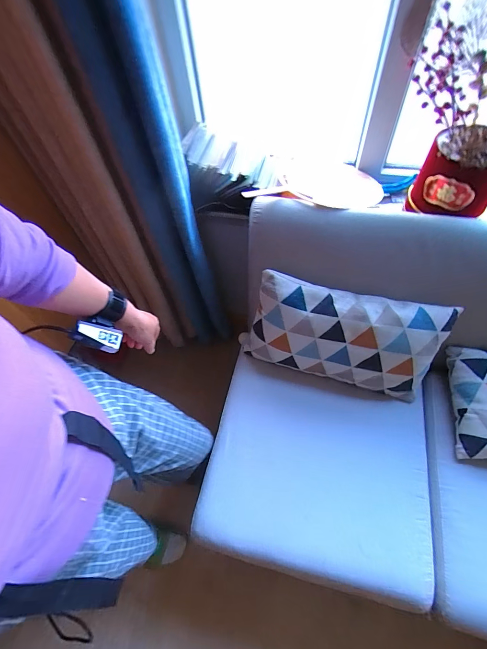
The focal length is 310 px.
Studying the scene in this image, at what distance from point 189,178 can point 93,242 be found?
339mm

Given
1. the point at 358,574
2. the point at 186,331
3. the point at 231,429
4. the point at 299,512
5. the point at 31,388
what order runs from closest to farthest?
the point at 31,388 < the point at 358,574 < the point at 299,512 < the point at 231,429 < the point at 186,331

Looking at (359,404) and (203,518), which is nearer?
(203,518)

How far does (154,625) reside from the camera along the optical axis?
863 millimetres

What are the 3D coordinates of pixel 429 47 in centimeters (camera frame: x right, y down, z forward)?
(34.5, -51.4, 57.6)

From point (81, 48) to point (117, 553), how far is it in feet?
2.713

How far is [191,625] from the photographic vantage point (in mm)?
868

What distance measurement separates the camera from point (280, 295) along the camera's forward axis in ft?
2.357

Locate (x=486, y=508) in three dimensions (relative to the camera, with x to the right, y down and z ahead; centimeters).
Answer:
(51.2, 38.8, 65.8)

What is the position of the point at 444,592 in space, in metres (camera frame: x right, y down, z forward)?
(0.385, 0.514, 0.598)

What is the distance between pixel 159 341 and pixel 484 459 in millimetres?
1044

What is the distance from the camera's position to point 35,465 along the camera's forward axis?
23.4 centimetres

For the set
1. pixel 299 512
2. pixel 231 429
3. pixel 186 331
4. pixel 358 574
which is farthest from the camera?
pixel 186 331

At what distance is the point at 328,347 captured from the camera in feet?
2.423

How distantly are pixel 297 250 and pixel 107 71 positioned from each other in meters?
0.506

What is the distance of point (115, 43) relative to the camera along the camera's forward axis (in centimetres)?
49.1

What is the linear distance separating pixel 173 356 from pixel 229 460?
0.580 meters

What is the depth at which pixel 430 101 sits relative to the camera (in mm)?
625

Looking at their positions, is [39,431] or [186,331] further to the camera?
[186,331]

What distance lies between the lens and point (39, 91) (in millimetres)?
563

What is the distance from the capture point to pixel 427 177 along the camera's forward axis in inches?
26.79

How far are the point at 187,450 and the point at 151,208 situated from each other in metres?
0.572
